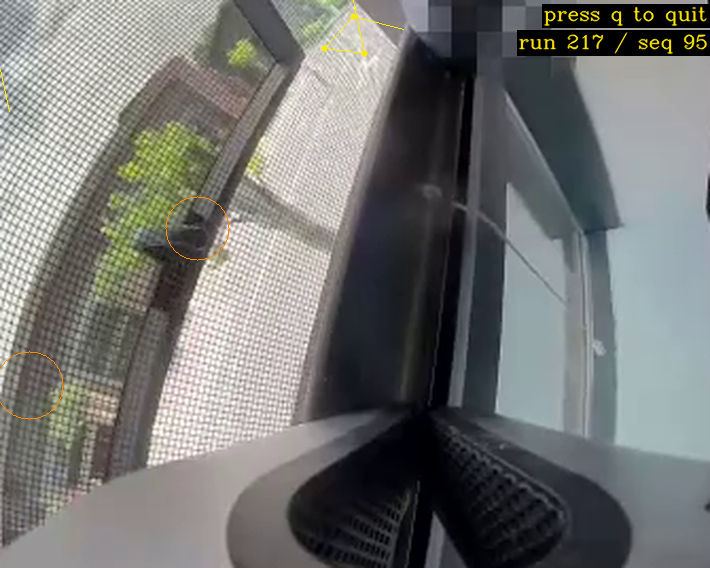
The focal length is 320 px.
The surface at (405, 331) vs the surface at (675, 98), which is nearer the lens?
surface at (405, 331)

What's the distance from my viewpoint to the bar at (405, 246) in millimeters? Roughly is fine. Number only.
128

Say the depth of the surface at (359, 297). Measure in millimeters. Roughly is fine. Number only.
120

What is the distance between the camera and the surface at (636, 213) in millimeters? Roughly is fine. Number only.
631

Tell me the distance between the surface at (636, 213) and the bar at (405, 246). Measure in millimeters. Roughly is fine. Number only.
890

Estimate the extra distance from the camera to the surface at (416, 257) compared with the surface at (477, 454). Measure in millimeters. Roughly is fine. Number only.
53

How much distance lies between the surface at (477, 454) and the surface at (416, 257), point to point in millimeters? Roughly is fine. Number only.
77

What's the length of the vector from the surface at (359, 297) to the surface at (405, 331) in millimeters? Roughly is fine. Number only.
22

